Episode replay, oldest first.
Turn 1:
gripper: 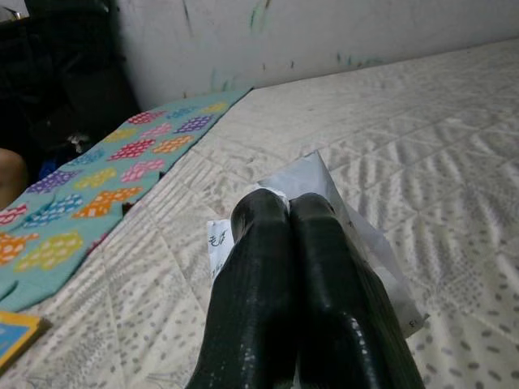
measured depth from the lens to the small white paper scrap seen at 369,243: 127mm
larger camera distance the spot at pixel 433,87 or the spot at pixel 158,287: the spot at pixel 433,87
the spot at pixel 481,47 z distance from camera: 1074mm
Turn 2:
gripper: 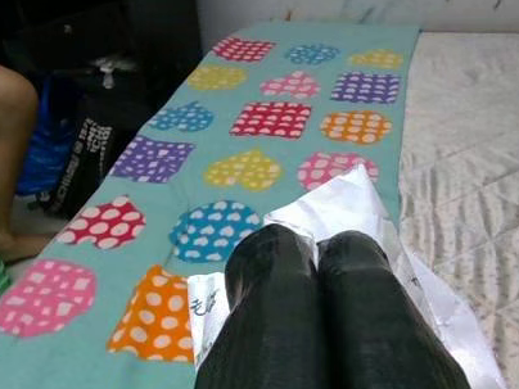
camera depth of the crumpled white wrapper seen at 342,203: 120mm
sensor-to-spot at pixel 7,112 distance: 1059mm
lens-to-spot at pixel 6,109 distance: 1055mm
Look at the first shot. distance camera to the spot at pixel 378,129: 711mm
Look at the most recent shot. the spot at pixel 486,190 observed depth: 748mm
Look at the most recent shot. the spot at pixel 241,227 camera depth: 719mm
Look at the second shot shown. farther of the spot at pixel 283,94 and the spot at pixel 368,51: the spot at pixel 368,51
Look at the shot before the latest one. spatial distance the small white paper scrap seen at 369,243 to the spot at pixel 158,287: 374mm
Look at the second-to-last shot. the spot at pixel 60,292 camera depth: 492mm
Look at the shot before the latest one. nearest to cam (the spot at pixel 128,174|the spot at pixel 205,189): the spot at pixel 205,189
